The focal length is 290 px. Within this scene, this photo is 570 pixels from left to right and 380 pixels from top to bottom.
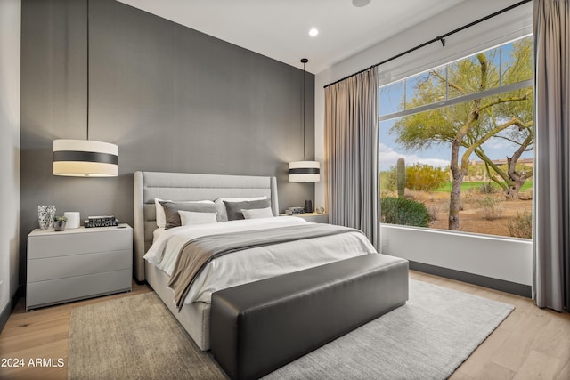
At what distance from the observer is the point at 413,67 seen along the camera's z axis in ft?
12.3

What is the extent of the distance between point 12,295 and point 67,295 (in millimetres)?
416

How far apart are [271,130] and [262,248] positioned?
9.60 ft

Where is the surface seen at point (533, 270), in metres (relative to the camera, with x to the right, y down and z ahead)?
(2.30, 0.75, 2.66)

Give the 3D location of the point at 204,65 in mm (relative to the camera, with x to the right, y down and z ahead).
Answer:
(-1109, -1715, 3969)

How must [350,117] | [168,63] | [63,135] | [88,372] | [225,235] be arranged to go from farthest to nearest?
[350,117], [168,63], [63,135], [225,235], [88,372]

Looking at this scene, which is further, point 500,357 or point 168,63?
point 168,63

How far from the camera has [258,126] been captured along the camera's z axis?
454 cm

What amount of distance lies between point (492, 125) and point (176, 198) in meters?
3.87

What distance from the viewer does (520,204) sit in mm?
3189

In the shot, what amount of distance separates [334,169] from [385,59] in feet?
5.71

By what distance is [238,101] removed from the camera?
4297mm

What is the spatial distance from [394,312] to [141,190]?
2.87m

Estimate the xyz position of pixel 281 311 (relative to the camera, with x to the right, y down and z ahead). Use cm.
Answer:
(-2, 69, 165)

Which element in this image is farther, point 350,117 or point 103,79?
point 350,117

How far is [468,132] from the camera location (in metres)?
3.58

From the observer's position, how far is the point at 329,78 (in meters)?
4.94

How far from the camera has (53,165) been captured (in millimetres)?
2650

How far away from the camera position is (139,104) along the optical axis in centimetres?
345

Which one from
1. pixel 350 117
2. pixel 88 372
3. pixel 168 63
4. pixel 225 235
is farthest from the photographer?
pixel 350 117

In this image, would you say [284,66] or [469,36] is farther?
[284,66]

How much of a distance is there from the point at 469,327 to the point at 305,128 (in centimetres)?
381

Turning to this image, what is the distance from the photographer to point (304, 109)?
5.14m
